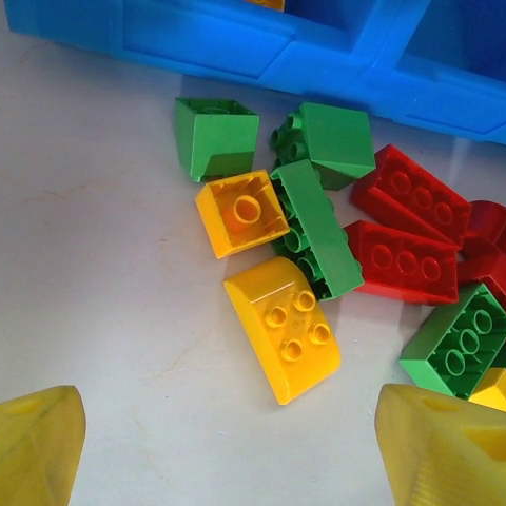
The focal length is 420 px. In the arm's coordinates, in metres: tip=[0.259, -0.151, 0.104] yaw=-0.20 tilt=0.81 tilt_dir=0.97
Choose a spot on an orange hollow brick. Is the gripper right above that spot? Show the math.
Orange hollow brick: pixel (239, 208)
Where the gripper would land: (148, 392)
Offset right in the image ≈ 0.034 m
Offset up in the image ≈ 0.080 m
Image right, in the arm's axes = (cos(yaw), sin(yaw)) = (cos(-0.20), sin(-0.20)) = (0.980, -0.199)
Image up, in the arm's axes = (-sin(yaw), cos(yaw)) = (0.199, 0.980)
Move = offset right · image right + offset up · image up = 0.034 · (0.980, -0.199) + 0.080 · (0.199, 0.980) = (0.049, 0.072) m
Goal = tip + move = (0.259, -0.151) + (0.049, 0.072) = (0.308, -0.079) m
Distance to move = √(0.049² + 0.072²) = 0.087 m
Lined up (within 0.02 m)? 0.087 ≥ 0.02, so no
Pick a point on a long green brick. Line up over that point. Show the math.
Long green brick: pixel (314, 242)
Where the gripper would land: (148, 392)
Offset right in the image ≈ 0.065 m
Offset up in the image ≈ 0.063 m
Image right, in the arm's axes = (cos(yaw), sin(yaw)) = (cos(-0.20), sin(-0.20)) = (0.980, -0.199)
Image up, in the arm's axes = (-sin(yaw), cos(yaw)) = (0.199, 0.980)
Move = offset right · image right + offset up · image up = 0.065 · (0.980, -0.199) + 0.063 · (0.199, 0.980) = (0.076, 0.049) m
Goal = tip + move = (0.259, -0.151) + (0.076, 0.049) = (0.335, -0.102) m
Distance to move = √(0.076² + 0.049²) = 0.090 m
Lined up to begin with (within 0.02 m)? 0.090 ≥ 0.02, so no
